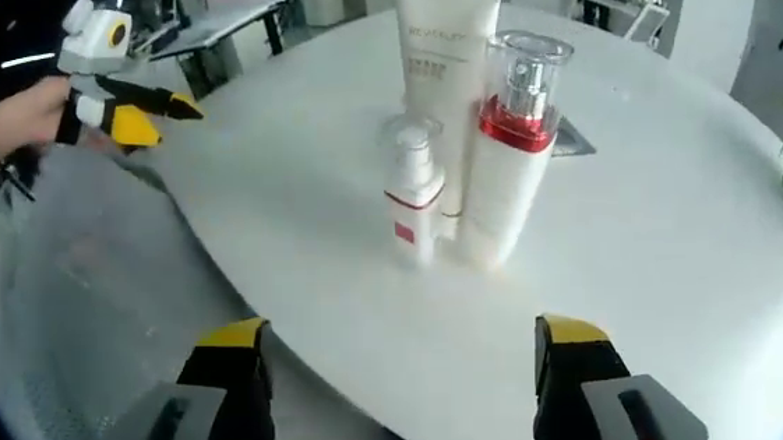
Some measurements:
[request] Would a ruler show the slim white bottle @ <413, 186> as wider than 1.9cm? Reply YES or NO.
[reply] YES
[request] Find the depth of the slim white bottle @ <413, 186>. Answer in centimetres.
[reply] 15.6cm
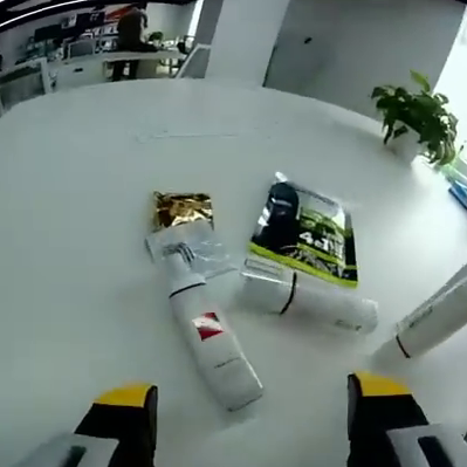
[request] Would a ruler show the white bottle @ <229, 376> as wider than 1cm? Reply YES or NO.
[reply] YES
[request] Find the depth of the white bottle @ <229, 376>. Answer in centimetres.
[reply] 13.4cm
